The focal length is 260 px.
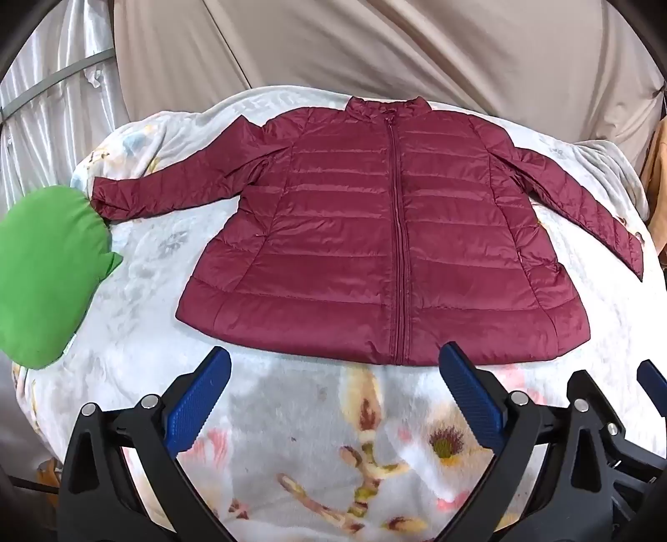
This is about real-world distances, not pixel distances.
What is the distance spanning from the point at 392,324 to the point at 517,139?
1.633ft

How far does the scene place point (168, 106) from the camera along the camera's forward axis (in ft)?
1.666

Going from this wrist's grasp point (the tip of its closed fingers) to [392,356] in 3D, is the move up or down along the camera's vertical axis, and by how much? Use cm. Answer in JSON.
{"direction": "down", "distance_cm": 4.0}

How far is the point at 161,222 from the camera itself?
394 millimetres

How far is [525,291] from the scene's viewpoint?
9.13 inches

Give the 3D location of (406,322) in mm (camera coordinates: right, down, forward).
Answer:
(71, 47, 237)

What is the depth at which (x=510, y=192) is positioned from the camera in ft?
1.077

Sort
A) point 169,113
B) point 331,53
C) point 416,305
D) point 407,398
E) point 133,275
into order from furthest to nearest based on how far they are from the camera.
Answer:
1. point 169,113
2. point 331,53
3. point 133,275
4. point 416,305
5. point 407,398

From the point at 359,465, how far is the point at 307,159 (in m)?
0.440

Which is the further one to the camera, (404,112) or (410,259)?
(404,112)

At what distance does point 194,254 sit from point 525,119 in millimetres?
805

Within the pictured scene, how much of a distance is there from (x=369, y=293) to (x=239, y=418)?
178 mm

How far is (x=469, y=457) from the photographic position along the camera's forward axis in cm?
15.9

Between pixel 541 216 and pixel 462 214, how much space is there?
0.161 meters

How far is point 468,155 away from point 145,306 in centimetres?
56.8

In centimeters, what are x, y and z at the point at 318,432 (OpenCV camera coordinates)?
(-1.2, 13.6, 18.8)

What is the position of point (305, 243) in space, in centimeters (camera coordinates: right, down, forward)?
(-3.2, -3.6, 31.0)

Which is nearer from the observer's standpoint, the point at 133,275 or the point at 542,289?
the point at 542,289

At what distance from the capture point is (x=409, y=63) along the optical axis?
40.2 centimetres

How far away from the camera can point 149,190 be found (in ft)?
1.403

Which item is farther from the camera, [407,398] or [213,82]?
[213,82]

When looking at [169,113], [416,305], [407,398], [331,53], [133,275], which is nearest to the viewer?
[407,398]

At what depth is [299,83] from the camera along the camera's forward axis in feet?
1.601

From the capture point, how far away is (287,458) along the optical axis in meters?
0.174

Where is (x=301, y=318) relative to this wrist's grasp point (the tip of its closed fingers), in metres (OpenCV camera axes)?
(-0.029, 0.009, 0.112)

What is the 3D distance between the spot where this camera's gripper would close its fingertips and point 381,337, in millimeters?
113

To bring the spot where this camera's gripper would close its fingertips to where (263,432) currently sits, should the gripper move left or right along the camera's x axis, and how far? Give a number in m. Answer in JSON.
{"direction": "left", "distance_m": 0.060}
